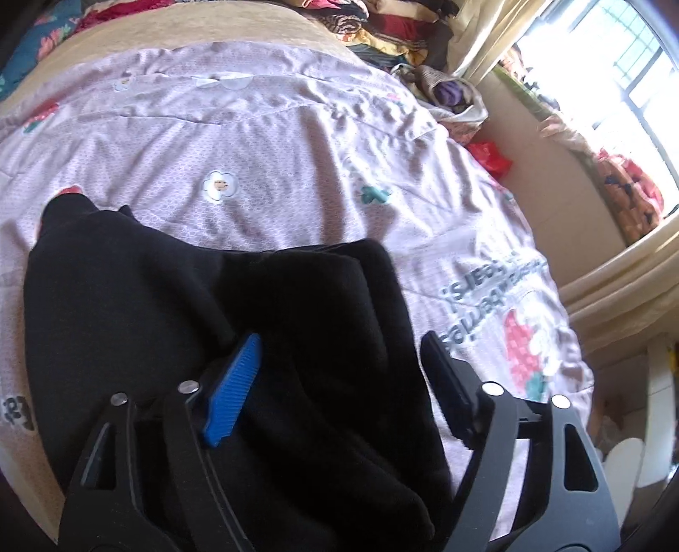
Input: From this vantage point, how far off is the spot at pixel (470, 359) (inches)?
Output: around 7.5 in
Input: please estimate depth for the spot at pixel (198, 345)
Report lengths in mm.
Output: around 109 mm
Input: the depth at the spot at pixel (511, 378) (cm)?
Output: around 19.9 cm
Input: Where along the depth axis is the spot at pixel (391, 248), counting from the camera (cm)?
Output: around 20.6 cm
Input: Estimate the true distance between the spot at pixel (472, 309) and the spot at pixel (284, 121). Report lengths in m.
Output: around 0.270 m
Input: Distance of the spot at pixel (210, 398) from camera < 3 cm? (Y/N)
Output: N
